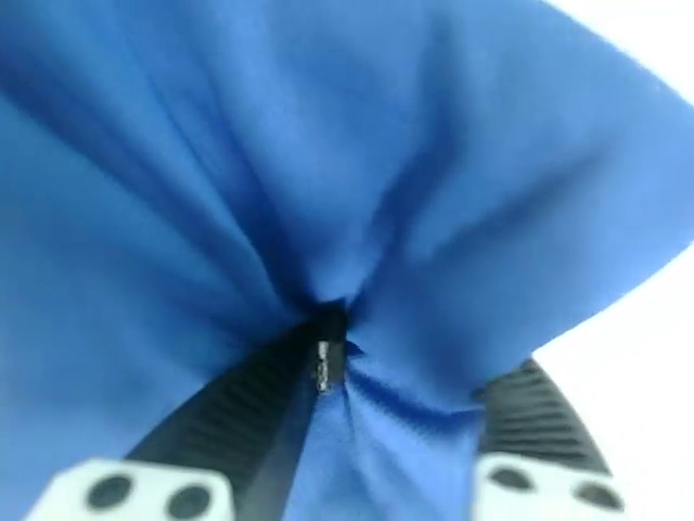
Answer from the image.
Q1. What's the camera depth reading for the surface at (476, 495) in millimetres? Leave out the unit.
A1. 72

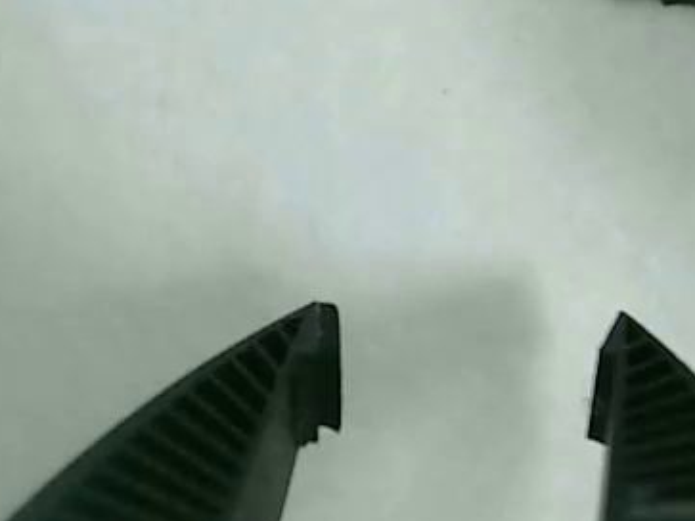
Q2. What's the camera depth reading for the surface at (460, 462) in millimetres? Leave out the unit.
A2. 136

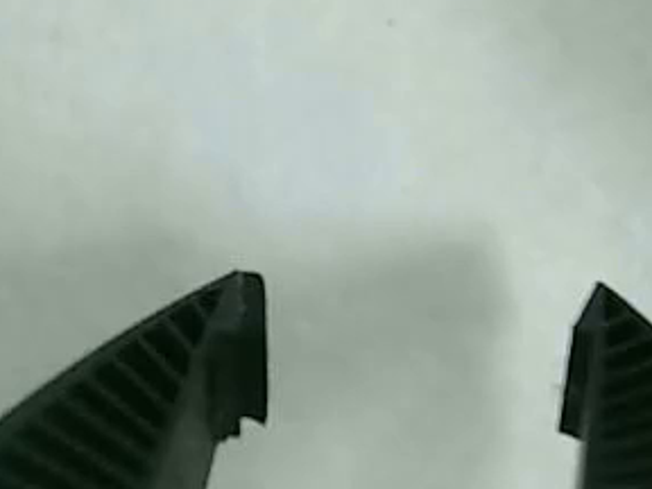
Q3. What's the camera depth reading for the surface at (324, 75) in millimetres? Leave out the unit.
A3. 137

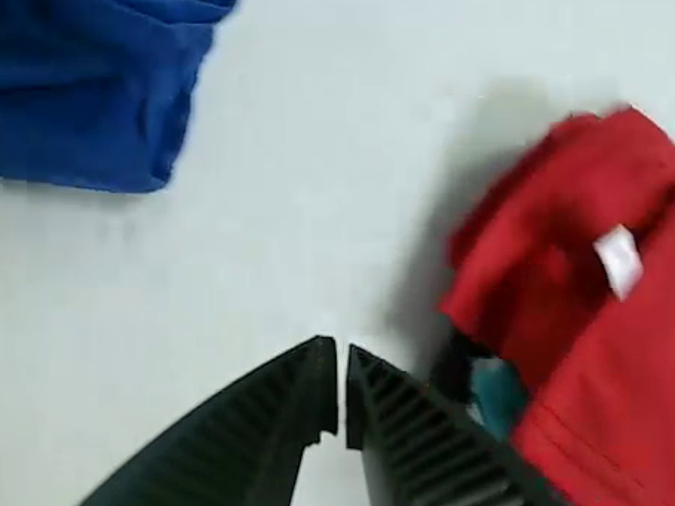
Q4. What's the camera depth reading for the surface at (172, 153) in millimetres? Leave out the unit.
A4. 257

